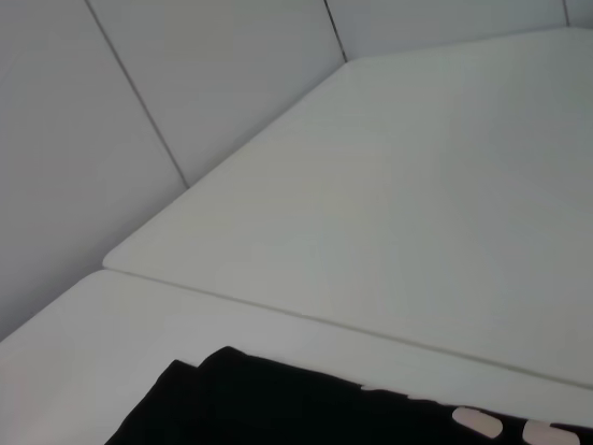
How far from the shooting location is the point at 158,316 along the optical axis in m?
0.661

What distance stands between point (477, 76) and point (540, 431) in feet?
1.887

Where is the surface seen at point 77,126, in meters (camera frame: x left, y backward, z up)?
(0.274, -0.828, 0.120)

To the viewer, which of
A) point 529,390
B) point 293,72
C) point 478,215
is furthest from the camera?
point 293,72

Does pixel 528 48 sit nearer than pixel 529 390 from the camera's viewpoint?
No

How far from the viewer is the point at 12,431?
590mm

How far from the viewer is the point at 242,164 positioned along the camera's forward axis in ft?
3.030

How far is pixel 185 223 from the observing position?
83.2 cm

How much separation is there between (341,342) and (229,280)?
0.188m

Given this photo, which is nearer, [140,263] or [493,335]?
[493,335]

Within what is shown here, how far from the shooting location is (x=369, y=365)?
47.8 centimetres

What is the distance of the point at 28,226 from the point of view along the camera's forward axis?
2.632 ft

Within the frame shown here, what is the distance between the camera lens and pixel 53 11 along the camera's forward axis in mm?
791

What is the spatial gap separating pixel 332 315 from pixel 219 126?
49.9cm

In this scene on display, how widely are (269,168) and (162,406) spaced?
417 millimetres

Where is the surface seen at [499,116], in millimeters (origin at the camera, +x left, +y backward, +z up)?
(-227, -730, 119)

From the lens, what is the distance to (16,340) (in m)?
0.741

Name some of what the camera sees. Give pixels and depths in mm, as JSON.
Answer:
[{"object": "shirt", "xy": [279, 422], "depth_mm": 461}, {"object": "pale panelled wall", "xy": [172, 69], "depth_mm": 905}]
